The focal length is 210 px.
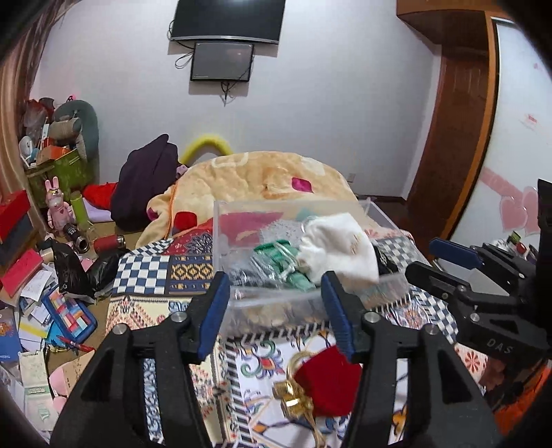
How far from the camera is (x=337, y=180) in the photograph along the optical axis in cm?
89.4

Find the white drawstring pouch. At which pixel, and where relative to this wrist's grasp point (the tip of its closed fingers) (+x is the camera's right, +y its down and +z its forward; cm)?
[340,246], offset (6.7, -0.9, 8.2)

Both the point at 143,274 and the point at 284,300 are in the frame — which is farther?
the point at 143,274

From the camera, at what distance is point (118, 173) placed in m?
1.30

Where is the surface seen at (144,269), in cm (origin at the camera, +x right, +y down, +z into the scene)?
(-18.7, 6.6, 25.3)

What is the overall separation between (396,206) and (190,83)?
233.3cm

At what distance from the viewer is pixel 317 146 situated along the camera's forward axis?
164.5cm

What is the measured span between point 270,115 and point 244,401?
1.59 m

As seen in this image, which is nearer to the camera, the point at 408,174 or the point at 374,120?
the point at 374,120

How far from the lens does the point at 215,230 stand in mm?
223

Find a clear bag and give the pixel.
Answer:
(248, 271)

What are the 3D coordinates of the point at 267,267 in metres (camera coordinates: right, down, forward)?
(-0.009, 0.048, 0.219)

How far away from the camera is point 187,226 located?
22.62 inches

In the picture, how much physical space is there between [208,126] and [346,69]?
3.852ft

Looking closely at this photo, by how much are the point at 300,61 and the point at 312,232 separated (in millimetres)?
1533

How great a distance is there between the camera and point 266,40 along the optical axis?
101.4 cm

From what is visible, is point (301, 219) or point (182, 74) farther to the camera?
point (182, 74)

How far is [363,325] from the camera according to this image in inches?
2.80

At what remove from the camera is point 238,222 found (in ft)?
0.98
